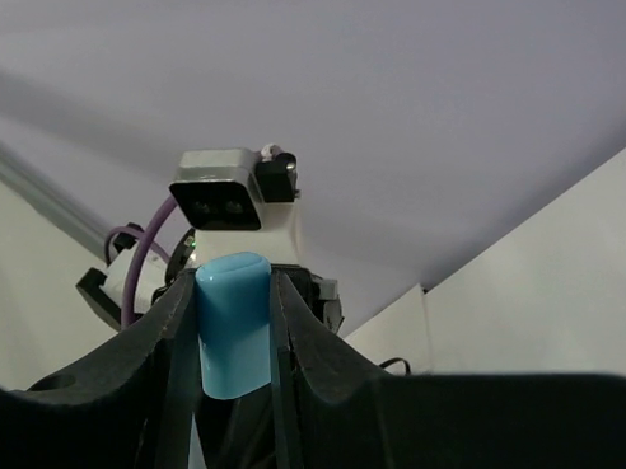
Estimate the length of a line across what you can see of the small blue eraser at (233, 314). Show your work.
Actual size ≈ 3.9 cm
Opposite edges: (233, 254), (233, 398)
Size in pixels = 398 - 254 = 144 px
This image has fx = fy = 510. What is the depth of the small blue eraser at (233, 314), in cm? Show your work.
Depth = focal length * actual size / size in pixels = 510 * 3.9 / 144 = 13.8 cm
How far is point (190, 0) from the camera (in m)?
0.567
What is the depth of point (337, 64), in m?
0.633
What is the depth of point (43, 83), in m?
0.588
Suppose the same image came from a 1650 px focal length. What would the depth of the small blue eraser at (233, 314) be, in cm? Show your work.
Depth = focal length * actual size / size in pixels = 1650 * 3.9 / 144 = 44.7 cm
